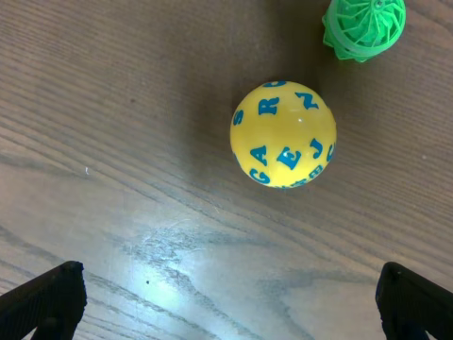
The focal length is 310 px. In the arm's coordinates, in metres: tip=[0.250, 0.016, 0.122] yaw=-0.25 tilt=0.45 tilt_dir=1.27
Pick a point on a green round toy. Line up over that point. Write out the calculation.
Green round toy: at (363, 23)
Where the gripper would land: (220, 214)
Offset right in the picture ≈ 0.092 m
Offset up in the picture ≈ 0.132 m
Picture right, in the arm's axes = (cos(yaw), sin(yaw)) = (cos(-0.25), sin(-0.25)) = (0.969, -0.247)
Picture up, in the arm's axes = (-sin(yaw), cos(yaw)) = (0.247, 0.969)
Move = offset right * picture right + offset up * picture up = 0.092 * (0.969, -0.247) + 0.132 * (0.247, 0.969) = (0.122, 0.105) m
New position = tip + move = (0.250, 0.016) + (0.122, 0.105) = (0.372, 0.121) m
Distance to move = sqrt(0.122^2 + 0.105^2) = 0.161 m
Lined up before moving (within 0.02 m)? 0.161 >= 0.02, so no
